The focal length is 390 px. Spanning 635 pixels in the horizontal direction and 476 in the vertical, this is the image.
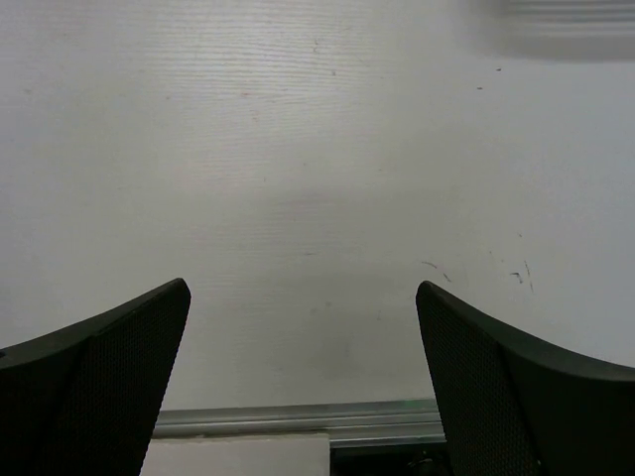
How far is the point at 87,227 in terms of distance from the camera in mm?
344

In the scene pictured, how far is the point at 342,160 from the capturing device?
1.121ft

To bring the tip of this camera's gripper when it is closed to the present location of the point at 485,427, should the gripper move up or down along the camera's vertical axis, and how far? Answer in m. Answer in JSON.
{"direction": "down", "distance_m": 0.026}

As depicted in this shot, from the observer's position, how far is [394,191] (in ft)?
1.147

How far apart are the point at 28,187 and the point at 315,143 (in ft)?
0.831

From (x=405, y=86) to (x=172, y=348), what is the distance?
290 mm

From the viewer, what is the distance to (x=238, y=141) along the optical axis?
33.5 cm

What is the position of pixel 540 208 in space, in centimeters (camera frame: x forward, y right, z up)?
(35.8, 20.6, 3.3)

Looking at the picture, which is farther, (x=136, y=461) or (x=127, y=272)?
(x=127, y=272)

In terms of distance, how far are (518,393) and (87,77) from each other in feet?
1.228

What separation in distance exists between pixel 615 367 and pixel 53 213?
39.9 cm

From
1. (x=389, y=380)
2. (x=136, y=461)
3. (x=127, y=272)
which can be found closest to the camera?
(x=136, y=461)

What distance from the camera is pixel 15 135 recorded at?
32.6cm

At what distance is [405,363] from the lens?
0.385 m

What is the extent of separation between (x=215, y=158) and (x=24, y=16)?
0.183 m

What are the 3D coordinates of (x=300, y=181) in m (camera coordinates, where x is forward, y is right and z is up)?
(0.344, -0.016, 0.055)

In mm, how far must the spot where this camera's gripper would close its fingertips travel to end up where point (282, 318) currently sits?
229

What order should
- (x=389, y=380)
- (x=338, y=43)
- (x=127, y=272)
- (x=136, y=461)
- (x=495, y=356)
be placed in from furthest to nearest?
(x=389, y=380), (x=127, y=272), (x=338, y=43), (x=136, y=461), (x=495, y=356)

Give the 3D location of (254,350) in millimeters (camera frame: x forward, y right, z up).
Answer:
(376, -61, -103)

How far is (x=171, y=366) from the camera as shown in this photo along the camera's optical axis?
0.134m

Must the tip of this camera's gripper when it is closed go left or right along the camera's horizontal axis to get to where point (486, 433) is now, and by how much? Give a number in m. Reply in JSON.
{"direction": "right", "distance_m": 0.045}

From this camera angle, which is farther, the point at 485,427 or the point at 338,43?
the point at 338,43

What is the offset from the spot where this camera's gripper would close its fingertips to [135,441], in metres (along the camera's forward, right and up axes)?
(-0.042, -0.045, -0.039)

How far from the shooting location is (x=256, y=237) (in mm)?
353

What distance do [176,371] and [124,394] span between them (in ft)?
0.994

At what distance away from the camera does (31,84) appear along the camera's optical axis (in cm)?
31.8
